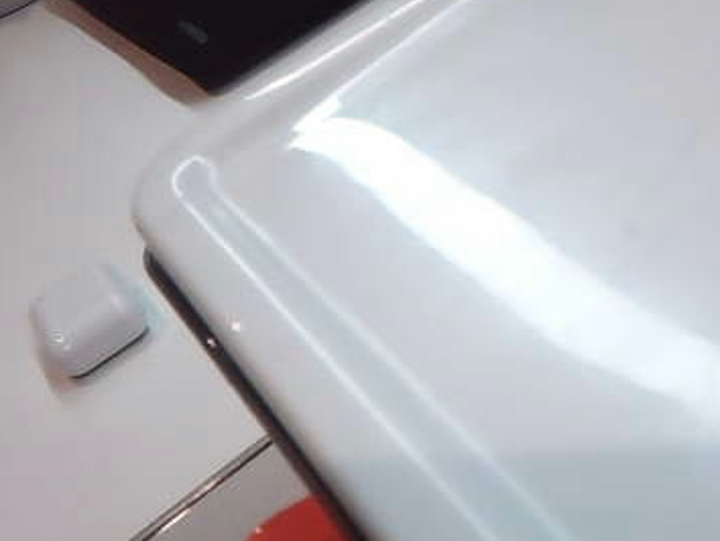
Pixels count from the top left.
The range from the camera to the spot at (116, 318) is 0.401 meters.
The range from the camera to the spot at (676, 222) is 0.095 meters.
The range from the camera to the spot at (184, 393) is 0.374 meters.
The range from the camera to the spot at (511, 509) is 0.078 meters.
The range from the camera to the spot at (448, 385) is 0.094 meters.
